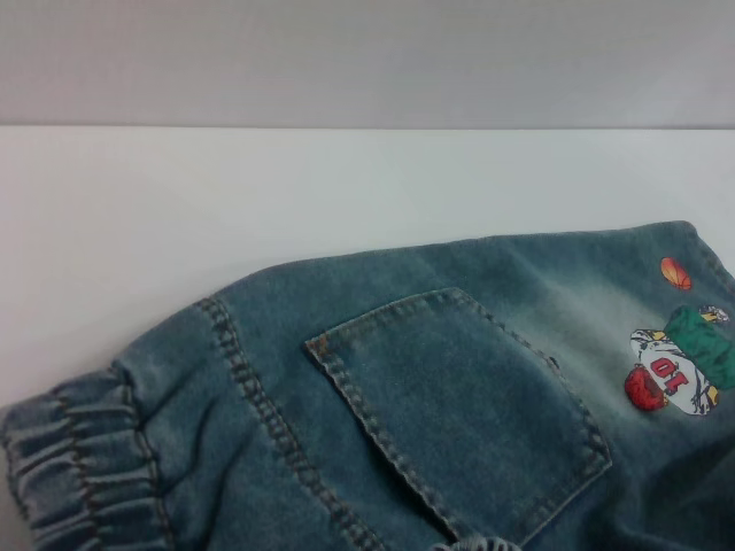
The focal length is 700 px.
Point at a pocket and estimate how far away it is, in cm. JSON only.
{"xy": [473, 413], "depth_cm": 32.7}
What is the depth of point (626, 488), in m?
0.332
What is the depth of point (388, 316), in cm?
33.9
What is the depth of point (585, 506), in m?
0.320
